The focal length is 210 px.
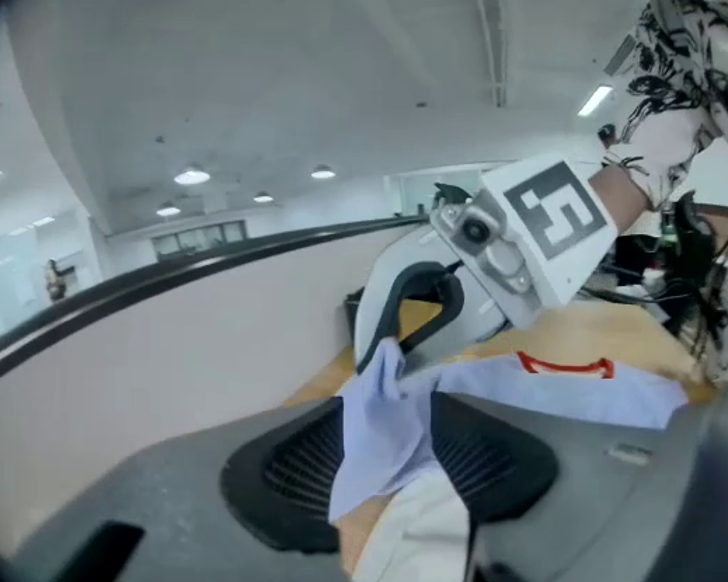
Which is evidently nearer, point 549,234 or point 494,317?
point 549,234

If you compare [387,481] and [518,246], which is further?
[387,481]

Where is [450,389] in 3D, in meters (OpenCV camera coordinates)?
(0.136, 0.156, 0.300)

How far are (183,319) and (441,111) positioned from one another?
18.580 ft

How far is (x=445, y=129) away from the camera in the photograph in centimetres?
390.2

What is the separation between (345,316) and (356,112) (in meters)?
4.95

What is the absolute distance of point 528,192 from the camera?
9.8 cm

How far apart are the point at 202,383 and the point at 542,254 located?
0.36m

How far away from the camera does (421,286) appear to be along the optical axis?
0.16 meters

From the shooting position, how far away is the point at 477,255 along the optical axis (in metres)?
0.13

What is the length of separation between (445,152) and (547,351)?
5.31 m

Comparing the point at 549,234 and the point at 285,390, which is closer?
the point at 549,234

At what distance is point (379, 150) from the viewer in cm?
457.9

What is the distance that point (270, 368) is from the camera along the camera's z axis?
31.6 cm

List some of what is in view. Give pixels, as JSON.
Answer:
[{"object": "blue cloth", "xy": [383, 424]}]

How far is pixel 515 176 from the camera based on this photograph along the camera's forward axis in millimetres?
100

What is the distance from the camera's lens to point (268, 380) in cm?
31.3

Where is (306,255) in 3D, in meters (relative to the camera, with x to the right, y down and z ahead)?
(-0.102, -0.062, 0.368)
